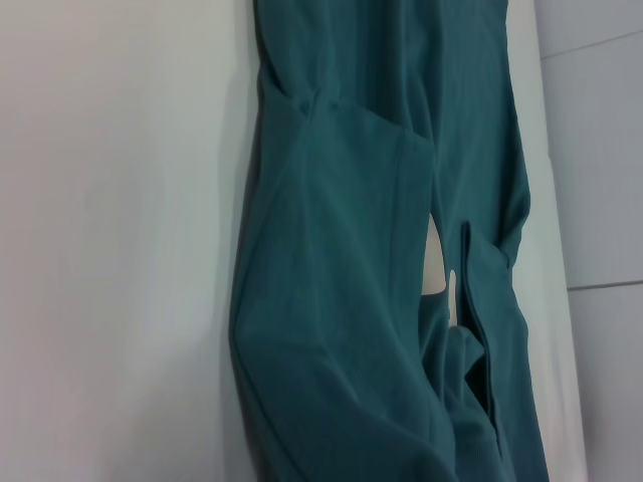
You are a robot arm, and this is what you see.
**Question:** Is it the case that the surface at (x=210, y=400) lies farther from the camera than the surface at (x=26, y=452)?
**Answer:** Yes

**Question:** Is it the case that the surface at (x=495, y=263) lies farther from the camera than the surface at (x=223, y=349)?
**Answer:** Yes

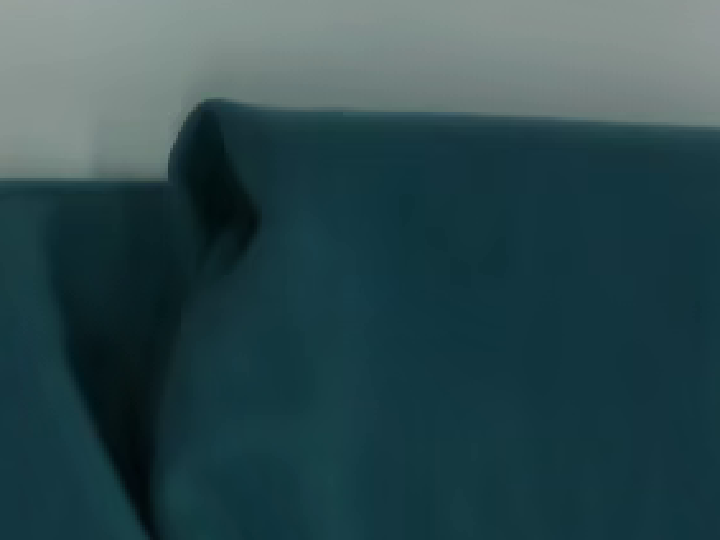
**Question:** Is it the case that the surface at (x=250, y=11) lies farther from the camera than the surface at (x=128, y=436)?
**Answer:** Yes

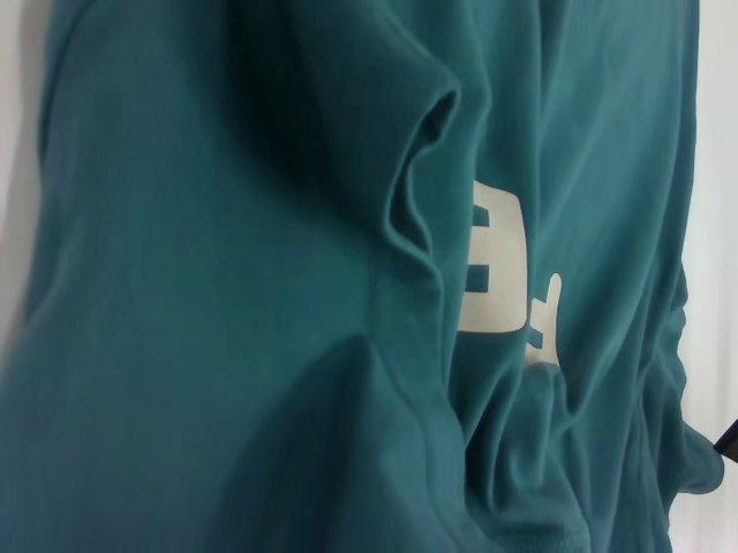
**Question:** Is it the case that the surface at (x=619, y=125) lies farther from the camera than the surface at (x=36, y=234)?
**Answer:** Yes

